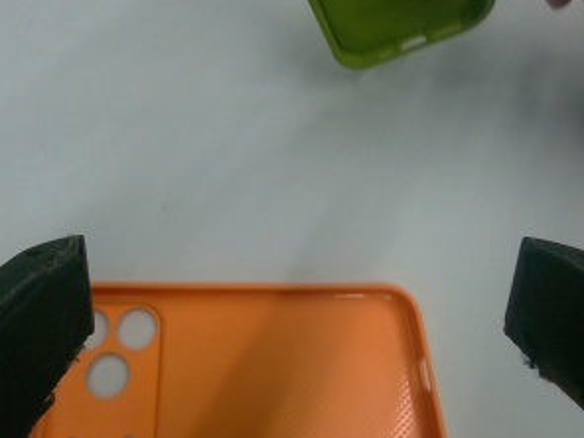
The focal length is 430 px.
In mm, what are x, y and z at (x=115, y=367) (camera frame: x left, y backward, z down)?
(69, -161, 58)

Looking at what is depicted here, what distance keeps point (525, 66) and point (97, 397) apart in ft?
1.031

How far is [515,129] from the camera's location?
10.41 inches

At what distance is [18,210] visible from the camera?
18.6cm

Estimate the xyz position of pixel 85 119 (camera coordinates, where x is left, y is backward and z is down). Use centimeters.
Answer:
(10.7, -21.5, -5.2)

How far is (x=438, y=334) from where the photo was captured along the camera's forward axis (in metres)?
0.195

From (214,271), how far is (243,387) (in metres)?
0.051

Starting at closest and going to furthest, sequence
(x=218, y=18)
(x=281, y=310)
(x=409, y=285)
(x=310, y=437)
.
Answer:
1. (x=310, y=437)
2. (x=281, y=310)
3. (x=409, y=285)
4. (x=218, y=18)

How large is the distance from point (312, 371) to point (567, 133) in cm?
21.6

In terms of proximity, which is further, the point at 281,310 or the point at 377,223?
the point at 377,223

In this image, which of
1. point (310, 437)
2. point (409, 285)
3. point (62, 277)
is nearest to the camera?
point (62, 277)

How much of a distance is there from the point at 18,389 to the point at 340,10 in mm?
188

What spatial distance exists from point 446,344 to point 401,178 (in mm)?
87

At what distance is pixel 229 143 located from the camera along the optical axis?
0.224 meters

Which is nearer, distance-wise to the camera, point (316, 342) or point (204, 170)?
point (316, 342)

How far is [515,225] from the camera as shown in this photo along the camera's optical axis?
0.758 feet

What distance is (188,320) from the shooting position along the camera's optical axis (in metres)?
0.174

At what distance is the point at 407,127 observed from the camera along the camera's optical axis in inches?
9.87

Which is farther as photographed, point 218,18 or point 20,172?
point 218,18

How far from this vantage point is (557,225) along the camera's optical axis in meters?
0.235

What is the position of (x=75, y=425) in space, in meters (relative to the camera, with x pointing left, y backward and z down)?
(0.079, -0.149, 0.075)

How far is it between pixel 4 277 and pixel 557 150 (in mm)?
285

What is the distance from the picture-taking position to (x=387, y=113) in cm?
25.3
